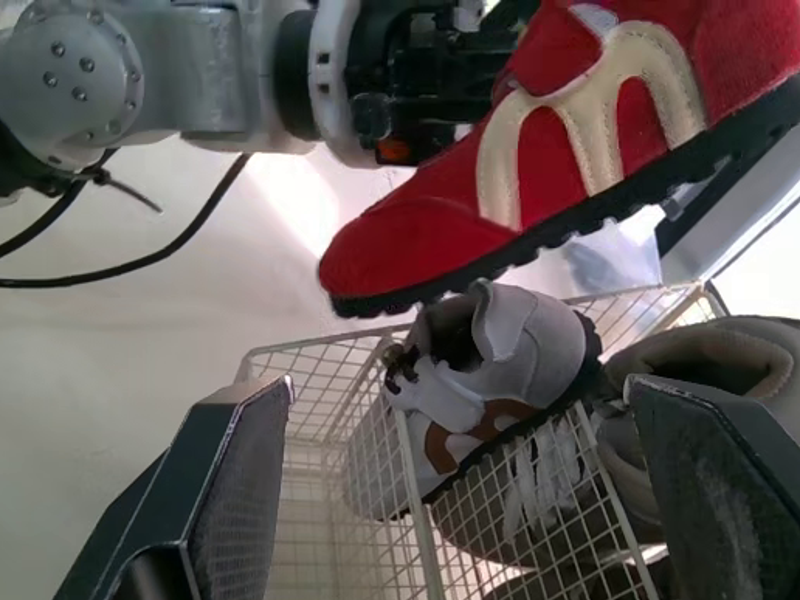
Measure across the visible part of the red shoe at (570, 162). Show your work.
True size ~ 5.1 cm
Endpoints: (518, 48), (599, 225)
Apparent size = sqrt((599 - 518)**2 + (225 - 48)**2) = 195 px
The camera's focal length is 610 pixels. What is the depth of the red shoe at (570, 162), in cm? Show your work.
Depth = focal length * true size / apparent size = 610 * 5.1 / 195 = 16.0 cm
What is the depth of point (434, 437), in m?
0.278
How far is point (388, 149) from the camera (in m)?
0.216
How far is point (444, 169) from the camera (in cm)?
17.5
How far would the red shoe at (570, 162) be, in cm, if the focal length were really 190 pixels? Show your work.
Depth = focal length * true size / apparent size = 190 * 5.1 / 195 = 5.0 cm
